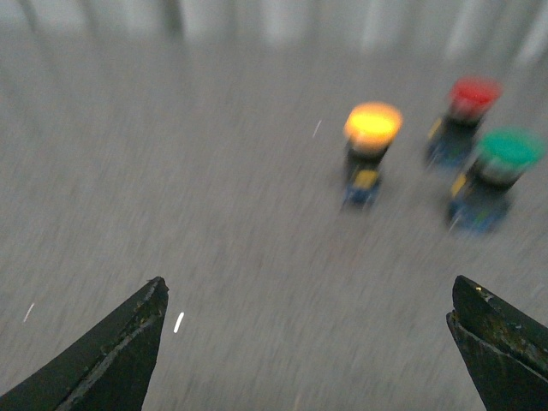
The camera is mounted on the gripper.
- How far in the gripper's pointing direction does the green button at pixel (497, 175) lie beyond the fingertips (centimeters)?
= 12.4
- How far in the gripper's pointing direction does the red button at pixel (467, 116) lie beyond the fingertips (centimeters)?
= 21.2
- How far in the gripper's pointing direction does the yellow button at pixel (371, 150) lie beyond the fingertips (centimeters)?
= 16.3
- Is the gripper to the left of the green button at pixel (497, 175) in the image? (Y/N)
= Y
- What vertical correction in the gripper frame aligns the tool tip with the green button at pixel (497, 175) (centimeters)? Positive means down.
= 2.0
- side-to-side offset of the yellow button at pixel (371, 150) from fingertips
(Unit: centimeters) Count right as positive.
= 6.3
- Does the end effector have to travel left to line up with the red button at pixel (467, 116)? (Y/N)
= N
